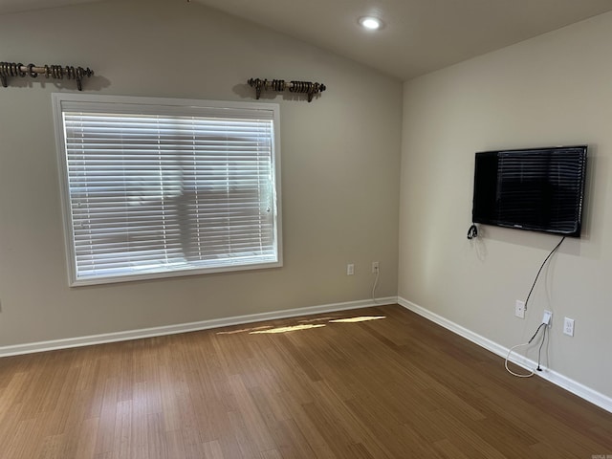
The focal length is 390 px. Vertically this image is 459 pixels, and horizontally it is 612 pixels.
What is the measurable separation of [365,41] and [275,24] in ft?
2.58

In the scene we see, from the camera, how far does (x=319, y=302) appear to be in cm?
400

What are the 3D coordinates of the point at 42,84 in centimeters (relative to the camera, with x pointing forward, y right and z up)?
(297, -199, 109)

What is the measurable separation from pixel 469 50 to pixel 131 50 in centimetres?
264

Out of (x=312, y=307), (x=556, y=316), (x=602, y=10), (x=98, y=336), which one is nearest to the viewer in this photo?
(x=602, y=10)

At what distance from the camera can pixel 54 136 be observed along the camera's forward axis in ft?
9.95

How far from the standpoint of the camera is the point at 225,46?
3.39 m

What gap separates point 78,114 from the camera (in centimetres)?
310

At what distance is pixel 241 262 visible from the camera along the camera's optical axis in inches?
145

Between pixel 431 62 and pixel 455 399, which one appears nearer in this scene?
pixel 455 399

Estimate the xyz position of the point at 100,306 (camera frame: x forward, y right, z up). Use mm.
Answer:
(3299, -1720, -645)

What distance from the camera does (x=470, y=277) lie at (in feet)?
10.9

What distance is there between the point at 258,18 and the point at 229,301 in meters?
2.51

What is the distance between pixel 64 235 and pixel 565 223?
3.62 m

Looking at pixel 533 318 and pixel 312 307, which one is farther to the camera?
pixel 312 307

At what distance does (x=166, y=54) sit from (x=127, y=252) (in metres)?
1.67

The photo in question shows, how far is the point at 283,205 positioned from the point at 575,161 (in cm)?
228

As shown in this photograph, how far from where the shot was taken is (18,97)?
2930 millimetres

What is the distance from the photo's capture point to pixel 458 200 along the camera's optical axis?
3402 millimetres

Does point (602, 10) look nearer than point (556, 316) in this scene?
Yes

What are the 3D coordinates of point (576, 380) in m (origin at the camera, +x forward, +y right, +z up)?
(2.52, 1.73, -0.97)

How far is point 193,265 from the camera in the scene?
3535 mm

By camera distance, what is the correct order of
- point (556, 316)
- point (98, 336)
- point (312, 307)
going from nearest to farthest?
1. point (556, 316)
2. point (98, 336)
3. point (312, 307)
